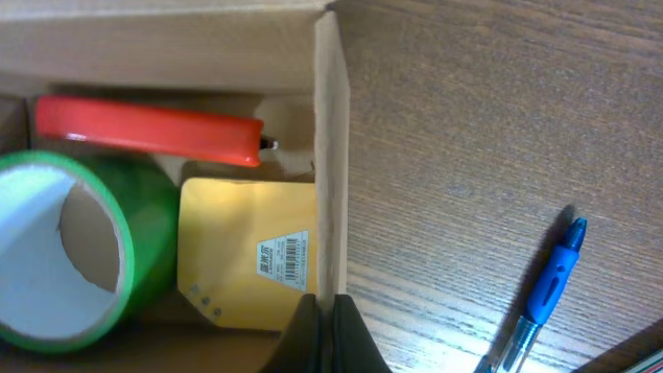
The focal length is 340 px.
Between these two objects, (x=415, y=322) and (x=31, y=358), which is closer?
(x=31, y=358)

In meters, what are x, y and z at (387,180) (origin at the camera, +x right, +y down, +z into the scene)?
(0.030, -0.003, 0.182)

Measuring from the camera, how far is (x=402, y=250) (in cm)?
18.4

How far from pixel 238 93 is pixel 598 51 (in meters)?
0.182

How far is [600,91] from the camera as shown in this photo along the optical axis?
169mm

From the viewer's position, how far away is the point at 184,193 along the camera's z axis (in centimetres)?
17.4

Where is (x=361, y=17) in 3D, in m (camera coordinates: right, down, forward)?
(0.016, -0.088, 0.175)

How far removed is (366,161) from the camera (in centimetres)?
18.2

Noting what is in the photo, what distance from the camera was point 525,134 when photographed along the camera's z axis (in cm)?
17.3

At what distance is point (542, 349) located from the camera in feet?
0.598

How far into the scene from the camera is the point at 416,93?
176 mm

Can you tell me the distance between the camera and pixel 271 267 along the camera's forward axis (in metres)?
0.173

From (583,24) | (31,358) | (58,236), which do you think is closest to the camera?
(31,358)

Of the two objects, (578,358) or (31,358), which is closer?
(31,358)

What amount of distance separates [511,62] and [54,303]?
0.848ft

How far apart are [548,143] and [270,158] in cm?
14.4

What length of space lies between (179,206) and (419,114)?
136mm

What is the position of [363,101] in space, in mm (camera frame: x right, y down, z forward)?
(17, -45, 179)

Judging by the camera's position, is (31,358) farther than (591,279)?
No

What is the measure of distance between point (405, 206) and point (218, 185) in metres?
0.098

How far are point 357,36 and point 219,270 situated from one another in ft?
0.466

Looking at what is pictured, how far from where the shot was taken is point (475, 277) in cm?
18.2

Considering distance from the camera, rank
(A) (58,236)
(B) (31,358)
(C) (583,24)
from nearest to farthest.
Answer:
(B) (31,358) → (C) (583,24) → (A) (58,236)
